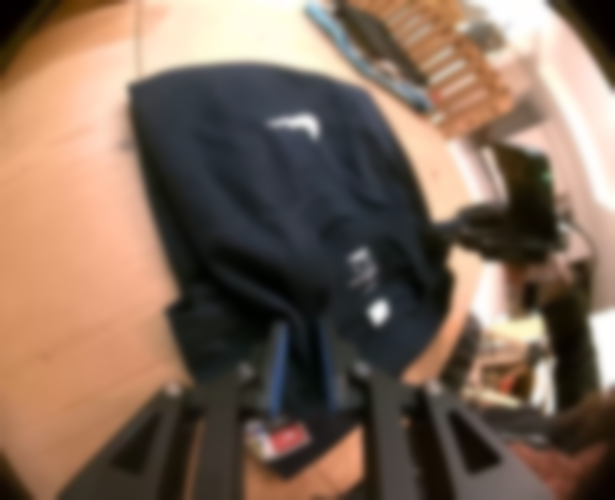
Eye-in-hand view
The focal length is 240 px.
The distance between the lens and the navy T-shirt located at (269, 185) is 5.3 inches.
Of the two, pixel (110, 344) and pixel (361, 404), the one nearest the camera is pixel (361, 404).
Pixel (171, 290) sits 4.4 inches from the camera.
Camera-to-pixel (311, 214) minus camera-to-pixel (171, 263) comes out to 1.4 inches.
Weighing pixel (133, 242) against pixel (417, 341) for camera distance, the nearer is pixel (133, 242).
